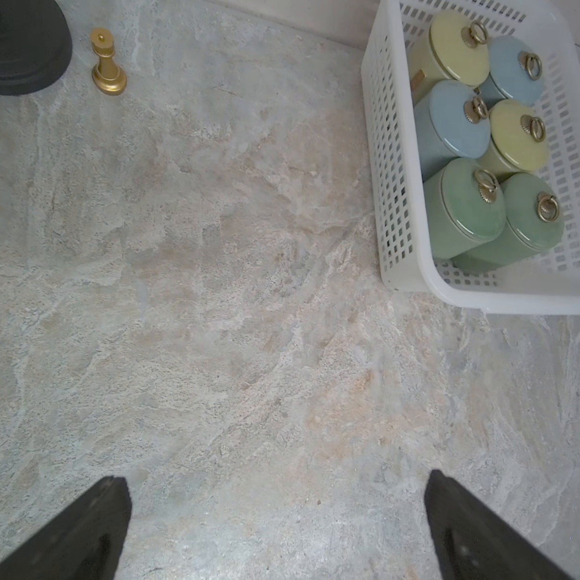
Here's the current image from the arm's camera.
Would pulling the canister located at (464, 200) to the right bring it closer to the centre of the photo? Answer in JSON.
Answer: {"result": "no"}
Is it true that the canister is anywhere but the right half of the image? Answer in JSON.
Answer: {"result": "no"}
